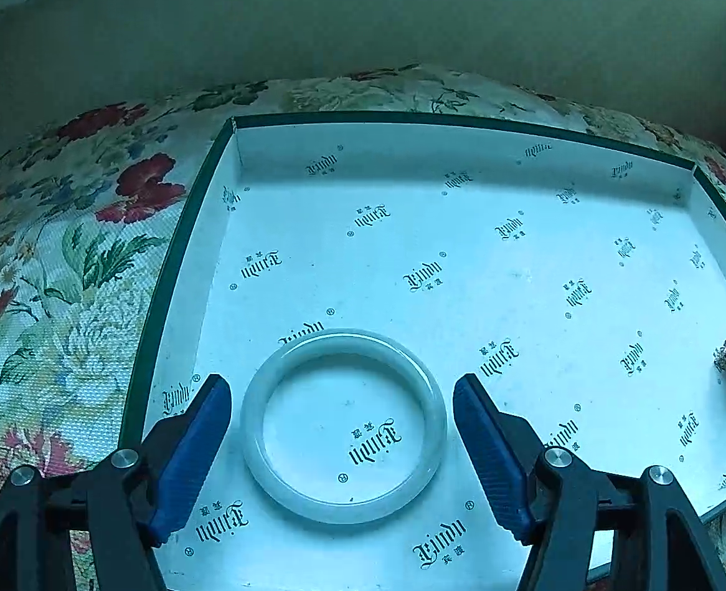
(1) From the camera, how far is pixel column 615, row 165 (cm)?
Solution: 20.7 cm, roughly.
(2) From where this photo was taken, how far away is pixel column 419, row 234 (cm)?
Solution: It's roughly 18.3 cm from the lens.
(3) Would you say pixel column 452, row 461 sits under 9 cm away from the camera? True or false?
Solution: false
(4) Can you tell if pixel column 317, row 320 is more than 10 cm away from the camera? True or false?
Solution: true
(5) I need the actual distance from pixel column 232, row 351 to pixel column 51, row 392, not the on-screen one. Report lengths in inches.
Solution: It comes to 3.6 in.
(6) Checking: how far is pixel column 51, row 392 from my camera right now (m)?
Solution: About 0.126 m.
